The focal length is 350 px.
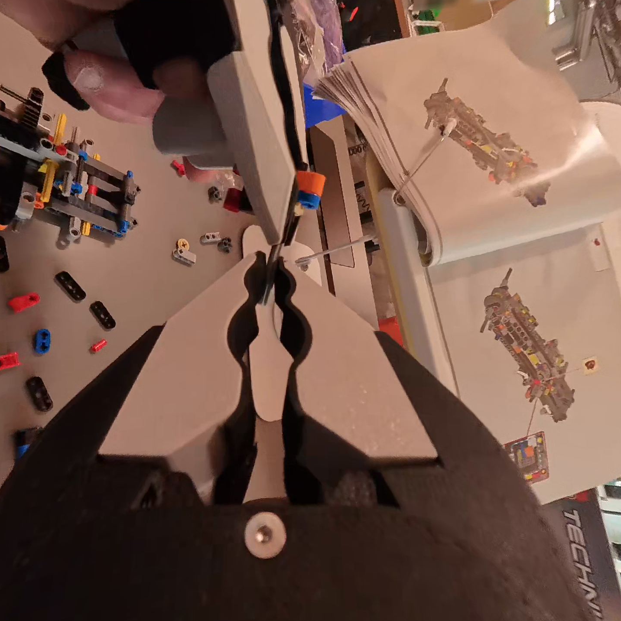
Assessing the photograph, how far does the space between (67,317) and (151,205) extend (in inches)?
4.90

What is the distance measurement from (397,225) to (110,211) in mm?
233

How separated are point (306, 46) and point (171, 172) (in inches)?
8.02

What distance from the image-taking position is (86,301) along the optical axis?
0.767ft

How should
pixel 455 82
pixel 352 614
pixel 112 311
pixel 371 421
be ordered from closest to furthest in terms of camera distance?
pixel 352 614
pixel 371 421
pixel 112 311
pixel 455 82

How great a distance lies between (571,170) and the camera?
1.076 ft

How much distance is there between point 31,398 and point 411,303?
11.39 inches

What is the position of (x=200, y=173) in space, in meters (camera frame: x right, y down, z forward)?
(-0.058, -0.072, 0.173)

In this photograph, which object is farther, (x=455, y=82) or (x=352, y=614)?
(x=455, y=82)

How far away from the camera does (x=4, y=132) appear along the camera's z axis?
18.0cm

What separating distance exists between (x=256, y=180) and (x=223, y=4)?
0.173 ft

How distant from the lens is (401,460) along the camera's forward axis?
0.067 m

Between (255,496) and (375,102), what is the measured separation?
0.392 m

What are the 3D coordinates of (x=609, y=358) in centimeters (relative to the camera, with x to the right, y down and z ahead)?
(27.8, 4.2, 37.0)

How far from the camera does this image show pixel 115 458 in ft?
0.199

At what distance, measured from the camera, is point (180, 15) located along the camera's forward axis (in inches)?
4.36

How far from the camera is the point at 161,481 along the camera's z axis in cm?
5.8

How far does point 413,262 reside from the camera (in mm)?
307

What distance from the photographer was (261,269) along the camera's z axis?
12.1cm

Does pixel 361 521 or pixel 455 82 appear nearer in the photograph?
pixel 361 521

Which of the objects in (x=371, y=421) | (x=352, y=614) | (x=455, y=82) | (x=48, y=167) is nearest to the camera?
(x=352, y=614)

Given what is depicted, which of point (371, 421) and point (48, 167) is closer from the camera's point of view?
point (371, 421)

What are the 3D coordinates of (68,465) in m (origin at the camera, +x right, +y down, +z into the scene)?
(-0.043, 0.027, 0.058)
